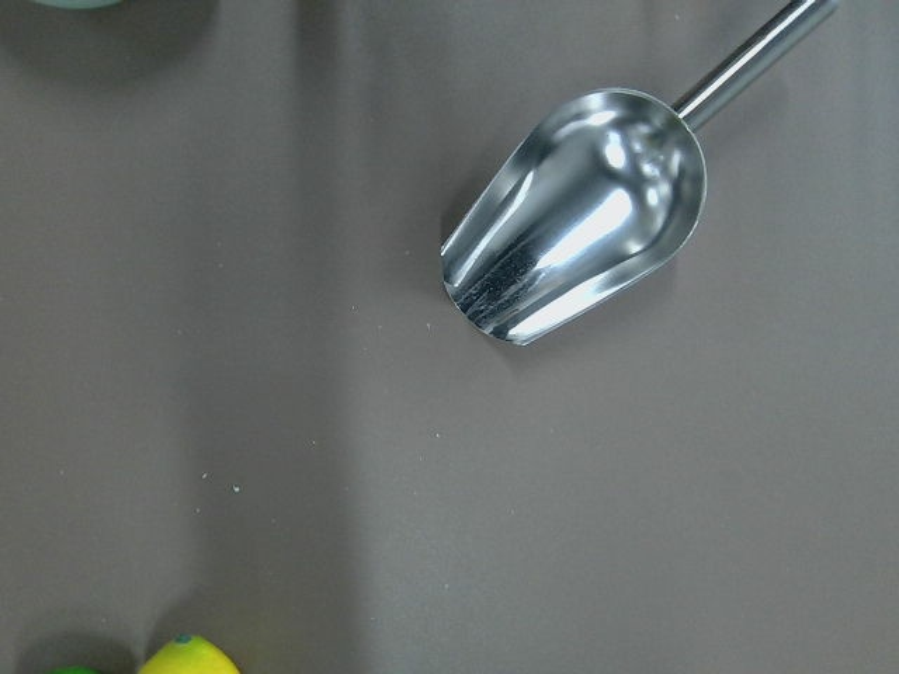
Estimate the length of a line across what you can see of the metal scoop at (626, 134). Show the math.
Physical size ≈ 8.4 cm
Opposite edges: (586, 94), (701, 209)
Apparent size = √((701 - 586)² + (209 - 94)²) = 163 px
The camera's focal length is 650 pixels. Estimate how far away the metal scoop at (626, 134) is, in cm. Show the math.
Distance from the camera = focal length · physical size / apparent size = 650 · 8.4 / 163 = 33.5 cm
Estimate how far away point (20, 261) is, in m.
0.365
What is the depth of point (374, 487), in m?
0.372
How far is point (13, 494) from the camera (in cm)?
36.7
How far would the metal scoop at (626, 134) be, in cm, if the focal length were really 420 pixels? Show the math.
Distance from the camera = focal length · physical size / apparent size = 420 · 8.4 / 163 = 21.6 cm
